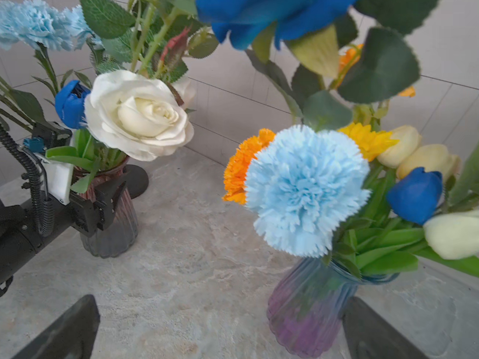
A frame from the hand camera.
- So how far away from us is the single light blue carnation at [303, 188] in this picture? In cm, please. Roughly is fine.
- Somewhere near 13 centimeters.
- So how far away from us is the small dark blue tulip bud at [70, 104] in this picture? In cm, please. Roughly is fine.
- Somewhere near 21 centimeters.
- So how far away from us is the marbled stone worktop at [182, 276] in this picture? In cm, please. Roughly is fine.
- Somewhere near 46 centimeters.
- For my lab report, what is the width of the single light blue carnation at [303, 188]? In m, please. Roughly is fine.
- Just about 0.06 meters.
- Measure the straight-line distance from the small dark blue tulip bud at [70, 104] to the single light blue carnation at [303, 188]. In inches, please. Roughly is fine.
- Estimated: 8 inches.
